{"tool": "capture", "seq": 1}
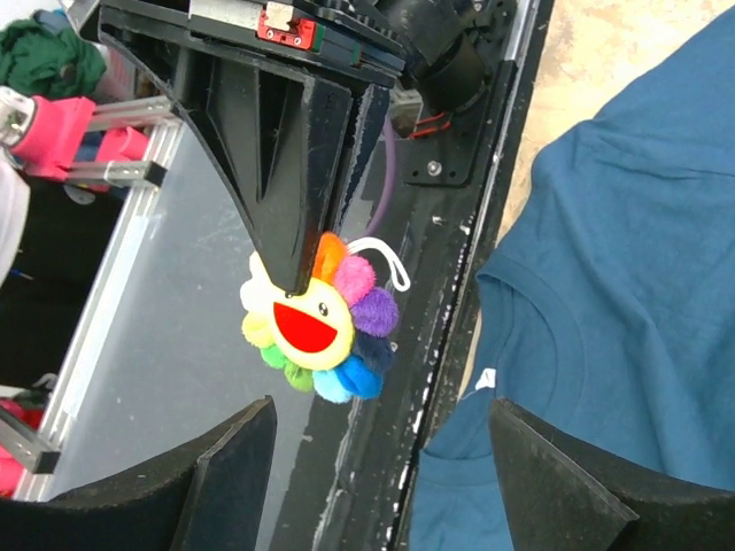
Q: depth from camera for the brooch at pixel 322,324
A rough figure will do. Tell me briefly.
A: I'd say 8 in.
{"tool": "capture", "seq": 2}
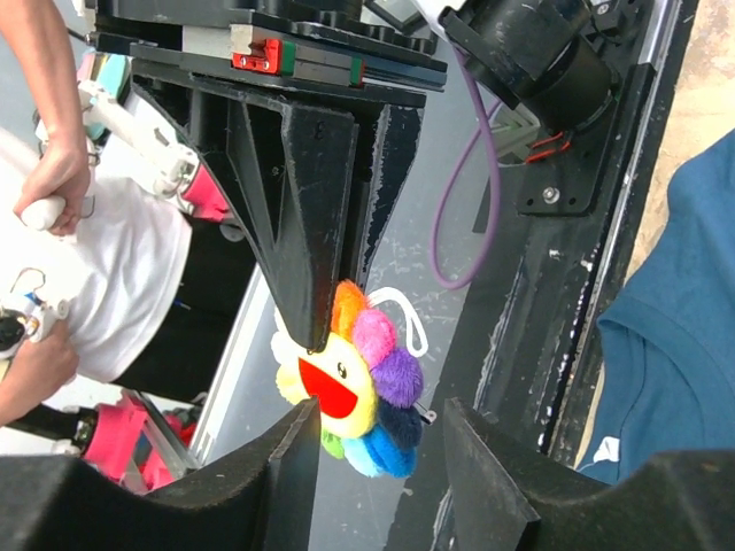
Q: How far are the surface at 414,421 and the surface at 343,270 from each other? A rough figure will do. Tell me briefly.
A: It's about 2 in.
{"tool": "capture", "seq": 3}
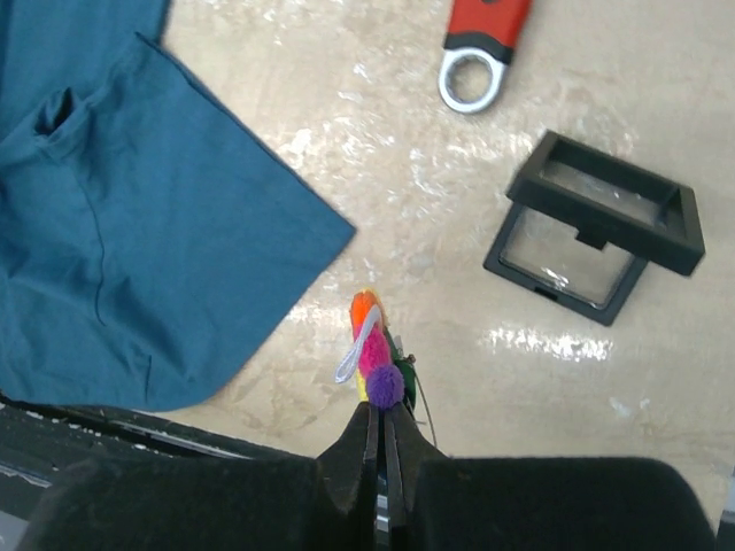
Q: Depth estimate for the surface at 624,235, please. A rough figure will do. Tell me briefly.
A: It's about 7 in away.
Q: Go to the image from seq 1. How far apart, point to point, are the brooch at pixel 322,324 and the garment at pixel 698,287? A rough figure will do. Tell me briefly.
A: roughly 11 in
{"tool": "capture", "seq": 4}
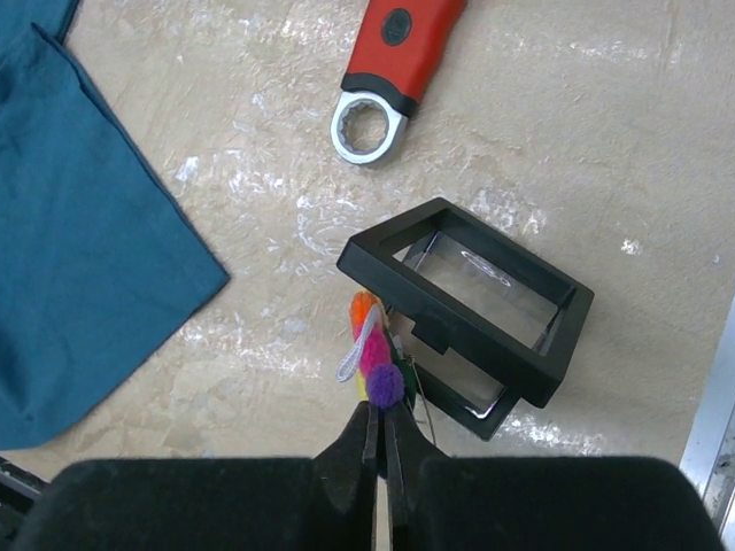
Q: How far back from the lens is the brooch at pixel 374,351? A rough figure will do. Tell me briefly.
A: Somewhere near 6 in.
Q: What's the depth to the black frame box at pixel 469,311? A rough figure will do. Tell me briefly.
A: Maybe 5 in.
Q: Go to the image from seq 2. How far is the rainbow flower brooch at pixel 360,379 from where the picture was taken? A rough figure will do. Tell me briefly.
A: I'd say 6 in.
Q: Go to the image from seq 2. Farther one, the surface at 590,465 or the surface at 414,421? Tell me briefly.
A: My answer is the surface at 590,465.
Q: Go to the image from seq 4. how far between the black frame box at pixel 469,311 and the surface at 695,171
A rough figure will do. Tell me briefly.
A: Around 4 in.
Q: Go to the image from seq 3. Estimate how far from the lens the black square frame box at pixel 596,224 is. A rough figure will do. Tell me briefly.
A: I'd say 7 in.
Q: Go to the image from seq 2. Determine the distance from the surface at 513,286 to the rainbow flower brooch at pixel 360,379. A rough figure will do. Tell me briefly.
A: Looks like 11 in.
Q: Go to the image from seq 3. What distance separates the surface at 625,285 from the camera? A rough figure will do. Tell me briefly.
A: Close to 9 in.
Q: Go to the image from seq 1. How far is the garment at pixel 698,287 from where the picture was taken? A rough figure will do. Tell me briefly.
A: The depth is 13 in.
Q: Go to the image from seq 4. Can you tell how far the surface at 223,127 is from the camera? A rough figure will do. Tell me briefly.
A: About 10 in.
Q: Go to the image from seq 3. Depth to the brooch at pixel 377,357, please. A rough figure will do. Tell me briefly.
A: 6 in or so.
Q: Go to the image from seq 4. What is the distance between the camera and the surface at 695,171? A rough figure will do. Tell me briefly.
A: It's roughly 7 in from the lens.
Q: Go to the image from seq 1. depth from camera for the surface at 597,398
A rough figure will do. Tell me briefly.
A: That's 13 in.
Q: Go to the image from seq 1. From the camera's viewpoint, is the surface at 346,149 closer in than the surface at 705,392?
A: Yes
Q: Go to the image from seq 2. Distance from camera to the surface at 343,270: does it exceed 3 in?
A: Yes
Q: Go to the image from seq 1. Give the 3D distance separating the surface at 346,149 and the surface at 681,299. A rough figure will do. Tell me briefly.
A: 10 in
